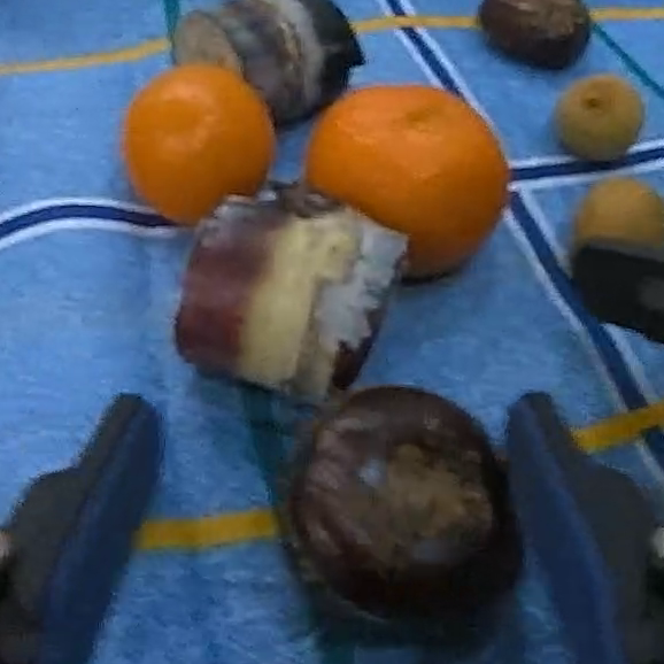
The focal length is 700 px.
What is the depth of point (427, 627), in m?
0.11
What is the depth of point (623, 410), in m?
0.14
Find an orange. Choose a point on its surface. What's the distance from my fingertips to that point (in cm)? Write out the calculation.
Where the fingertips would meet: at (328, 415), depth ≈ 13.1 cm
Orange: at (403, 154), depth ≈ 14.7 cm
Ahead = object depth - fingertip depth = 14.7 - 13.1 = 1.6 cm
Right of the fingertips ≈ 1.6 cm
Down from the fingertips ≈ -5.1 cm
Total distance = √(ahead² + right² + down²) = √(1.6² + 1.6² + (-5.1)²) = 5.6 cm
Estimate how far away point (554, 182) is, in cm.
19.1
